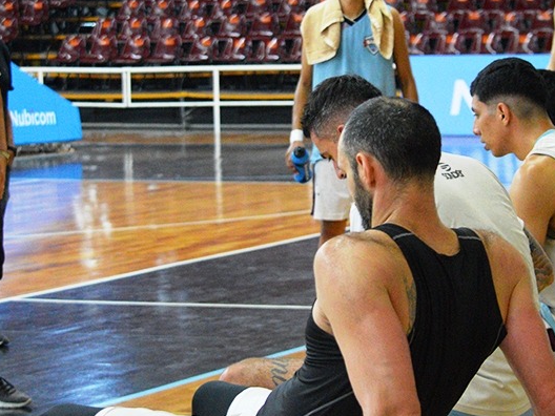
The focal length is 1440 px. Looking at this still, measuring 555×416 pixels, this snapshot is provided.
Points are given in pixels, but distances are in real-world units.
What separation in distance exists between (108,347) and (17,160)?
1002 cm

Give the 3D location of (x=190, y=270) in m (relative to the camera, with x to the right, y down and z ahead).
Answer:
(-0.48, 0.35, 8.10)

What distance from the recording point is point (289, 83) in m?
19.9

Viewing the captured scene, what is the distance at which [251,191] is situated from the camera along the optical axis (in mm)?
12054

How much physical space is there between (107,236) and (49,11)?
46.7 ft

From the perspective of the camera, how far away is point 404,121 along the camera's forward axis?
262cm

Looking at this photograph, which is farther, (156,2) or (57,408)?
(156,2)

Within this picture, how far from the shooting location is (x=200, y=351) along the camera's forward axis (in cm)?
597

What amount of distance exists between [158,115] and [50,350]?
48.7 ft

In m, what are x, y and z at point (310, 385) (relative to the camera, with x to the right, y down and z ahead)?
(0.06, 0.33, 2.71)

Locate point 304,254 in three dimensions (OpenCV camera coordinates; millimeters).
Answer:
(161, 280, 8606)

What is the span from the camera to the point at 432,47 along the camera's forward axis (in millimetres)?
18636

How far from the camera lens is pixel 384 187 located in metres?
2.67

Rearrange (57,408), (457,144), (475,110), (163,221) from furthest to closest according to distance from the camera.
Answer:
(457,144), (163,221), (475,110), (57,408)

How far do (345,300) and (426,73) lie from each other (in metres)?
13.9

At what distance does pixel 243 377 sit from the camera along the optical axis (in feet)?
13.1

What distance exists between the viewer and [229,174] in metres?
13.5

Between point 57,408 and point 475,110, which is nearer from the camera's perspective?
point 57,408

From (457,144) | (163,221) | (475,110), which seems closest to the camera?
(475,110)

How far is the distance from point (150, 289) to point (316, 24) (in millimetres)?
1732

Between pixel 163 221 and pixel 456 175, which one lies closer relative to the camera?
pixel 456 175

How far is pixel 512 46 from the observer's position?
18.0 m

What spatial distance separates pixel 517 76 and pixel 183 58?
1621 centimetres
